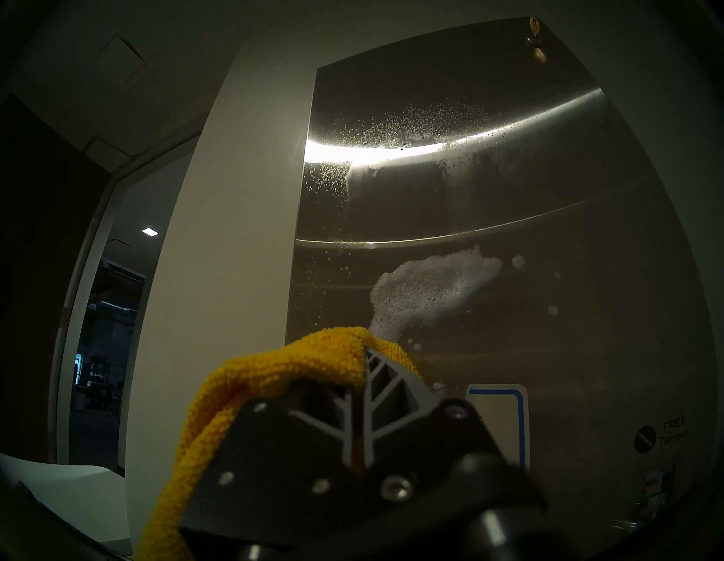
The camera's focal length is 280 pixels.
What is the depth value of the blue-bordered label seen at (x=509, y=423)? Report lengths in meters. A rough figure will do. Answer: 0.14m
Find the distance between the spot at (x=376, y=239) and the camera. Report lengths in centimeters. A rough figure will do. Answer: 22cm
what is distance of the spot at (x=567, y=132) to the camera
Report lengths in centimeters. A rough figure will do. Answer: 19cm
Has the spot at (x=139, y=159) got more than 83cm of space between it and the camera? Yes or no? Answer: Yes
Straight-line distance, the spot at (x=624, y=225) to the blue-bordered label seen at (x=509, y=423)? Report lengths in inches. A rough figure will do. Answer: 6in
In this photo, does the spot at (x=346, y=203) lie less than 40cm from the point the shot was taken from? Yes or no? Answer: Yes
